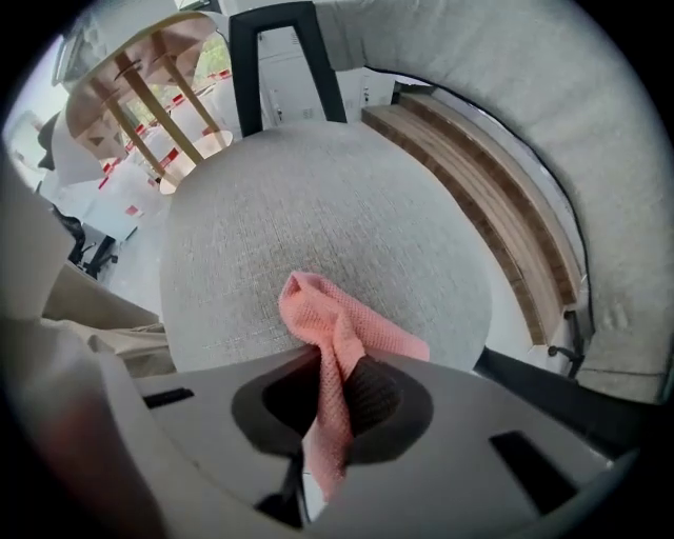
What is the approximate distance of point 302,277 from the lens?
11.7 centimetres

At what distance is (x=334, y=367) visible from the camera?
88mm

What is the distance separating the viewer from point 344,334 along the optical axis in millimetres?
97

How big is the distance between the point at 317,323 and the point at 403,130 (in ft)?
3.64

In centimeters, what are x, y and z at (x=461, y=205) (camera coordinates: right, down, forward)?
(62.0, -30.5, 64.3)

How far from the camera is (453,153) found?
662 mm

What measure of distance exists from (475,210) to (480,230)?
0.334 ft

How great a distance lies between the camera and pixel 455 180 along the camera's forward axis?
0.61 m

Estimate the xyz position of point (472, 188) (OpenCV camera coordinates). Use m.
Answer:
(0.662, -0.383, 0.592)

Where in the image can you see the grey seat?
(316,221)

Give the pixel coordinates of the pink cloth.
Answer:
(335, 342)

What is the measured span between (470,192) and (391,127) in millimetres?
577

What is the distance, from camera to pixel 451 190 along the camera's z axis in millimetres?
651

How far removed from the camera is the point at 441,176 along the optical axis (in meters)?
0.66

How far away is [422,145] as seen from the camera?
2.198 ft
